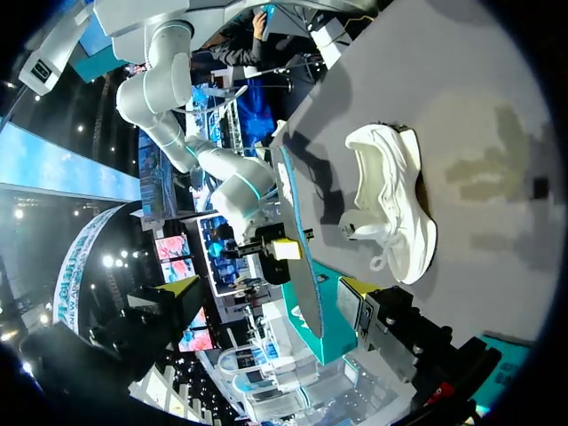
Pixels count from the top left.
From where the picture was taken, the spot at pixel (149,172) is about 79.3in away.
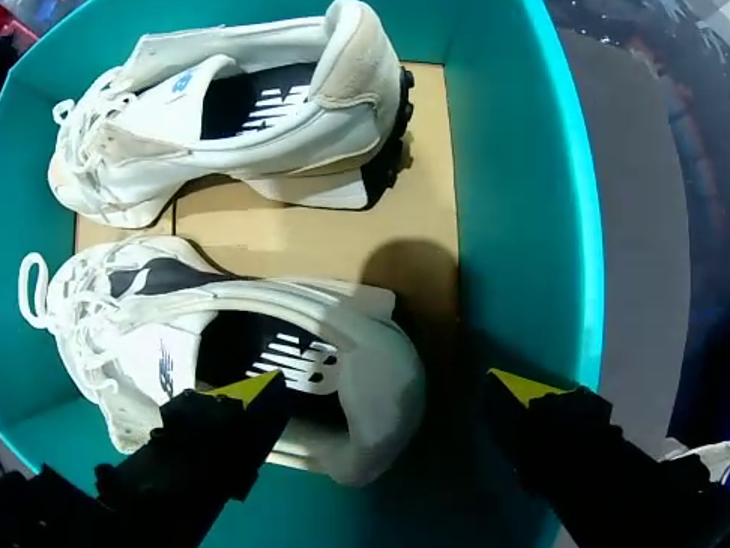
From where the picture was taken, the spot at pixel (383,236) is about 8.2in away.
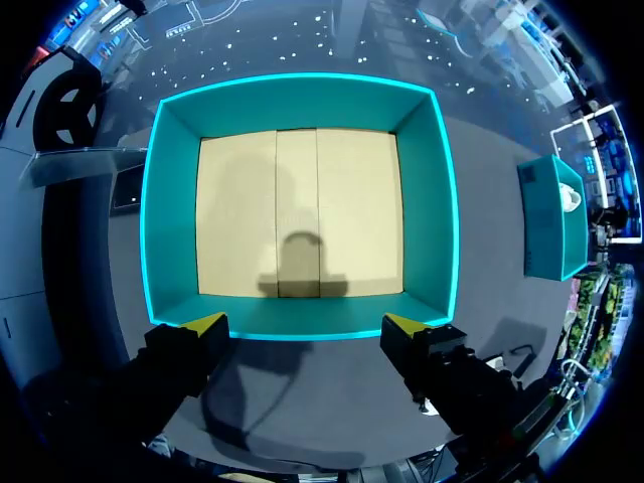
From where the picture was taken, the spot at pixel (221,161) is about 12.8in away.
